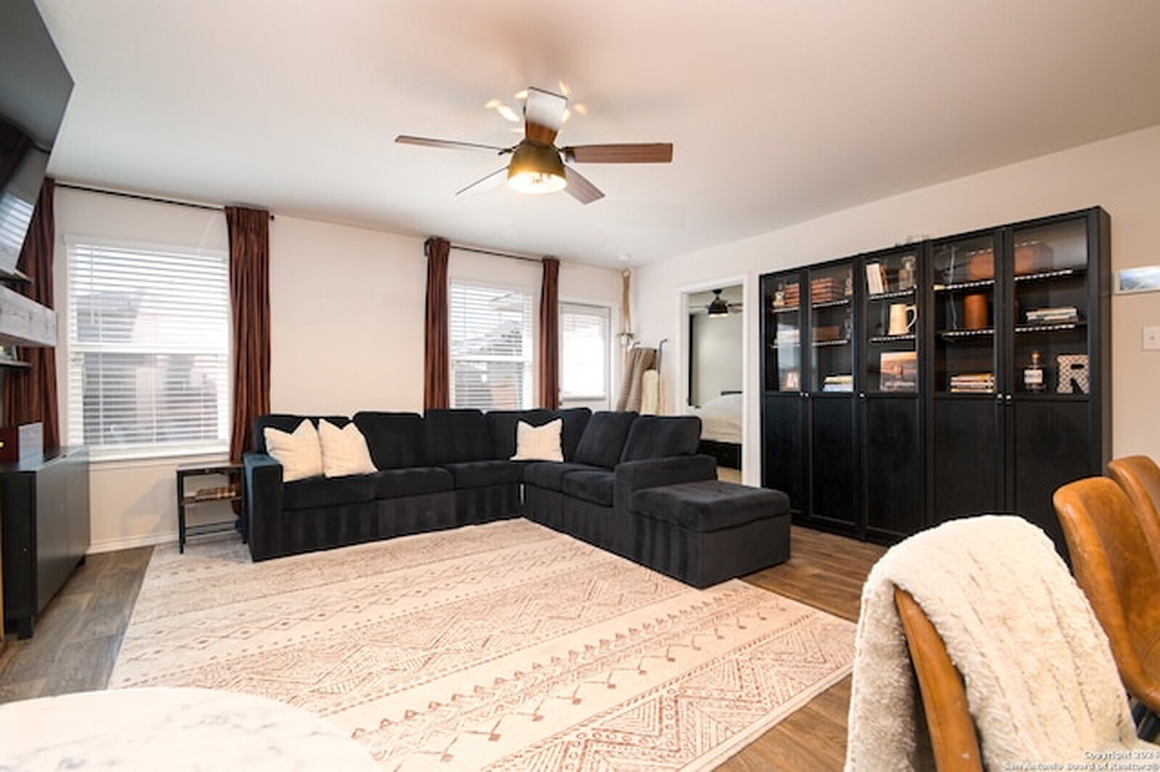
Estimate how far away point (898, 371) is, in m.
4.039
